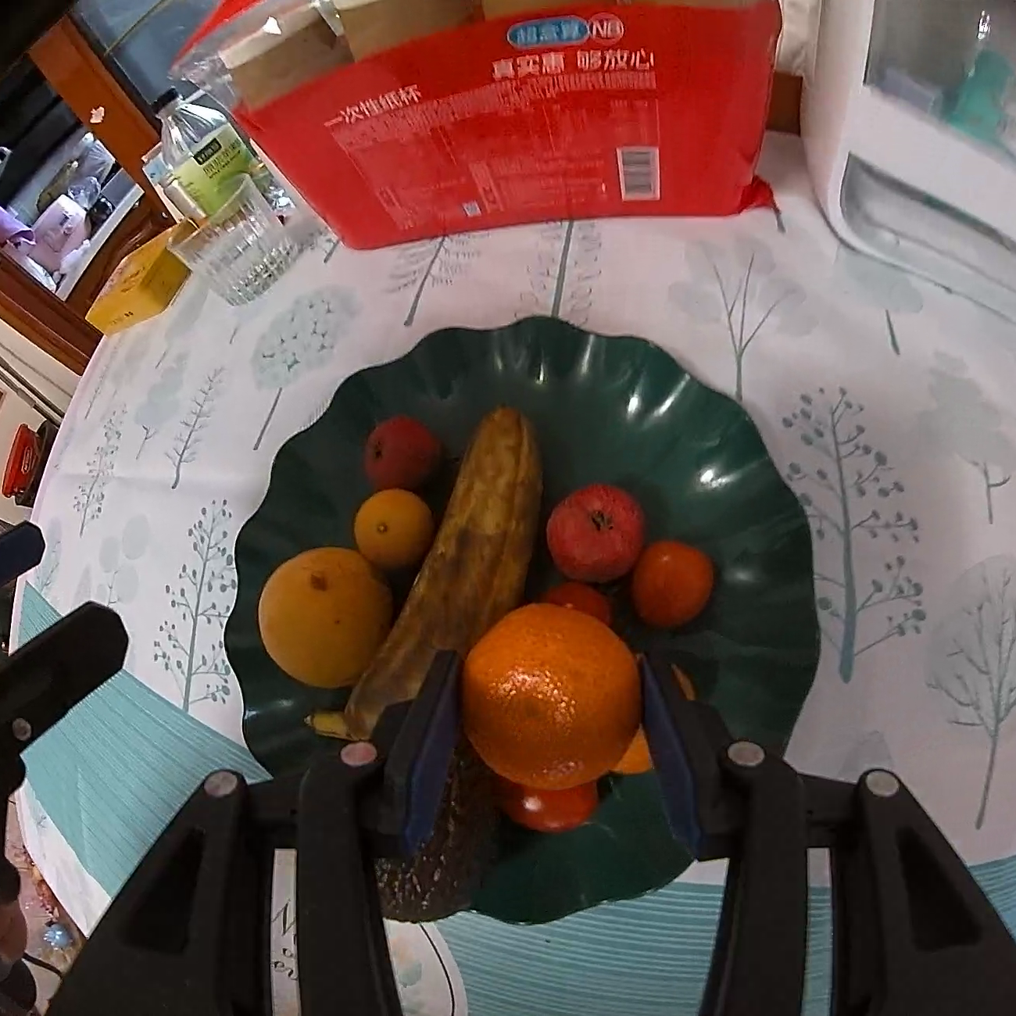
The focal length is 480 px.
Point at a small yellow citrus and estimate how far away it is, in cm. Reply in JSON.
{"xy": [392, 528], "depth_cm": 16.7}
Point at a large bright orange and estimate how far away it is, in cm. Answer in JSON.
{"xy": [552, 696], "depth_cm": 10.0}
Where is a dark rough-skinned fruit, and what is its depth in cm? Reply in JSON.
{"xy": [439, 853], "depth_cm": 11.0}
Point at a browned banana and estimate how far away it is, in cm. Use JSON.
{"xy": [470, 548], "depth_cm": 15.5}
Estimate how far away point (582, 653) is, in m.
0.10
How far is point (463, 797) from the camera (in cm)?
12.0
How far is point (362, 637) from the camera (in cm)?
15.7
